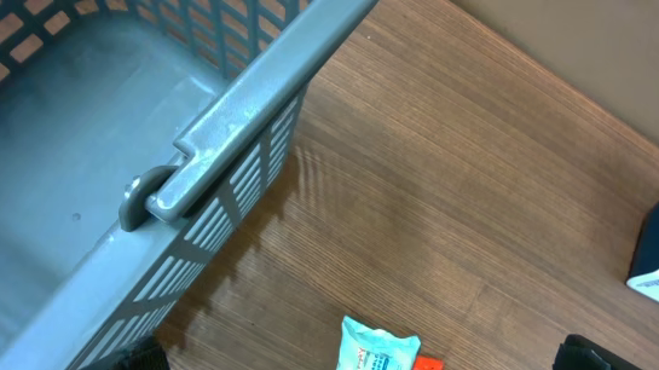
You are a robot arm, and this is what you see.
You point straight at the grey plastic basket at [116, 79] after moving 234 mm to the left and 29 mm up.
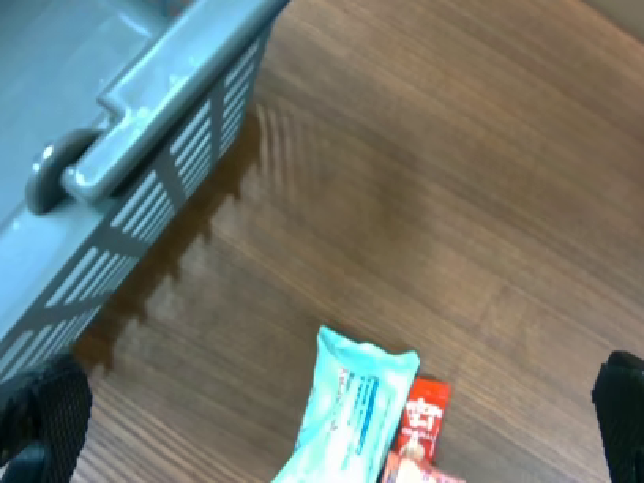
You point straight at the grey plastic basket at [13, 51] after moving 237 mm to the left and 8 mm up.
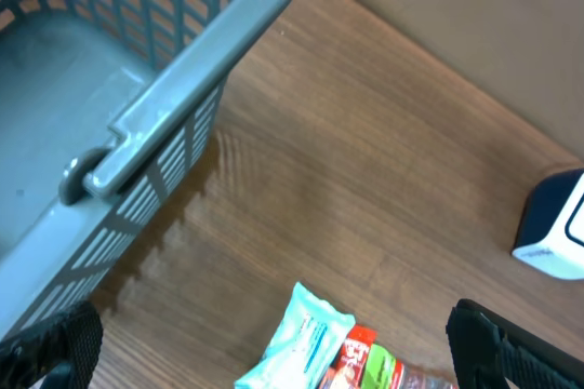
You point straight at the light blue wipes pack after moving 41 mm to the right and 213 mm down.
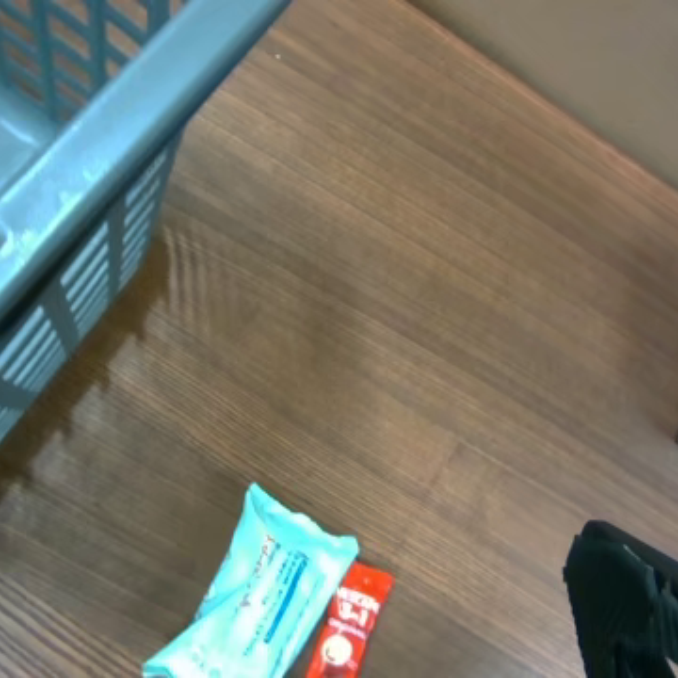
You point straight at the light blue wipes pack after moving 11 mm to the right and 207 mm down.
